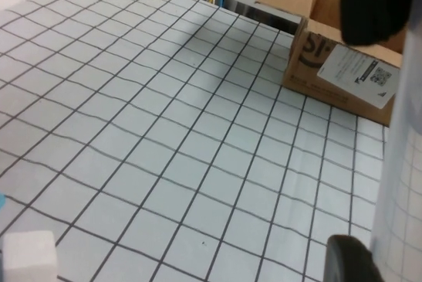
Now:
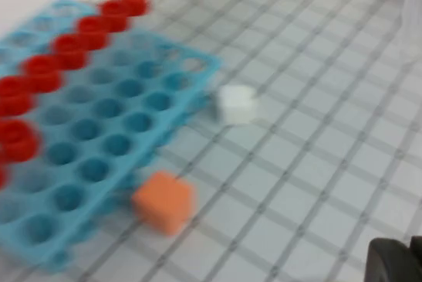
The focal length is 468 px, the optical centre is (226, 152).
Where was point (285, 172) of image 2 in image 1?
out of view
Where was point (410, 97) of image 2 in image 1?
[243, 218]
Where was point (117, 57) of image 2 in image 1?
out of view
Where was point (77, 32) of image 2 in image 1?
out of view
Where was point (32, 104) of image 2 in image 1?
out of view
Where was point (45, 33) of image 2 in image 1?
out of view
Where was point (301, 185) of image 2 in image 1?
out of view
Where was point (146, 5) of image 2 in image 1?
out of view
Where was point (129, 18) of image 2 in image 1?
out of view
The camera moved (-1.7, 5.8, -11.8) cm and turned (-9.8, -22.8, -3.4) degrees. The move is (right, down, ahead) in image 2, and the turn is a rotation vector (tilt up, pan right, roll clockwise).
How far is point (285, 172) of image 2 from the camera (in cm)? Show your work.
Same point in image 1: out of view, so can't triangulate
Depth by eye: about 46.2 cm
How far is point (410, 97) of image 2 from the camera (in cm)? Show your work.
Same point in image 1: (243, 218)
Lens distortion: small
With the camera's turn undone = (243, 218) rotated by (9.8, 22.8, 3.4) degrees = (440, 146)
Disparity in y = 146 - 97 = 49 px
Pixels from centre = 146 - 152 = -6 px
Depth = (focal length * move down - pixels from centre * move ahead) / disparity = (468 * 5.8 - (-6) * (-11.8)) / 49 = (2714.4 - 70.8) / 49 = 2643.6 / 49 = 54.0 cm
